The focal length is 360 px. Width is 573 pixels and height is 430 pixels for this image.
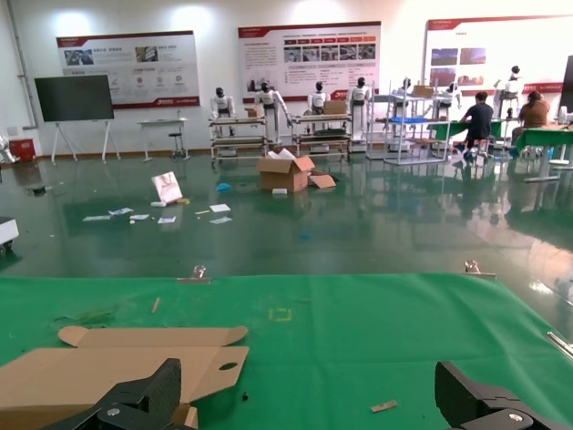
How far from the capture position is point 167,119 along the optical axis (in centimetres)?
732.7

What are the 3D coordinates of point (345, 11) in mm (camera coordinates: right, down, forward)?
(1128, -3882, 6763)

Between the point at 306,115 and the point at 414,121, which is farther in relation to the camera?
the point at 306,115

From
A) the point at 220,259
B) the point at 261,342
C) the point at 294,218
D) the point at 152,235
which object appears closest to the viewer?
the point at 261,342

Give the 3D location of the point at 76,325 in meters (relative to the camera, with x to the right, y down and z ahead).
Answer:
(-0.362, 0.191, 0.611)

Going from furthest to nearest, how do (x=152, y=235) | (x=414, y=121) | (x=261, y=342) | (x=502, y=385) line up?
(x=414, y=121)
(x=152, y=235)
(x=261, y=342)
(x=502, y=385)

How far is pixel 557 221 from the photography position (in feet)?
11.590

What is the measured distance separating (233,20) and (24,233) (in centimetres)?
547.3

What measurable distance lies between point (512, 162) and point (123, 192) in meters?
6.328

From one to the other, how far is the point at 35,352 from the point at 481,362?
25.31 inches

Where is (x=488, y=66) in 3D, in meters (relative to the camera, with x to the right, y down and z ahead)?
(3.759, -2.771, 6.571)

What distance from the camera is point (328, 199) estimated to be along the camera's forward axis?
437.1cm

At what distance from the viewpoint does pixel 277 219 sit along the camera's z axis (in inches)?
146.77

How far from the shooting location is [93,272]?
263.3 centimetres

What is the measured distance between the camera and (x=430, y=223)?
3591 mm

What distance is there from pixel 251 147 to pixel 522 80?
203.70 inches

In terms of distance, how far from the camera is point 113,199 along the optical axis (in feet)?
14.689

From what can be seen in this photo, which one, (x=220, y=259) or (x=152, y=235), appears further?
(x=152, y=235)

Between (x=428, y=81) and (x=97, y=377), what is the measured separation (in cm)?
753.9

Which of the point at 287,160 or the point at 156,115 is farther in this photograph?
the point at 156,115

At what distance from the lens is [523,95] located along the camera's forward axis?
669.4 cm

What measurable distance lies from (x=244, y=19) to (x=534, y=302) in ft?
22.265

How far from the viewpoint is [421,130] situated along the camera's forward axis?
6.458 meters
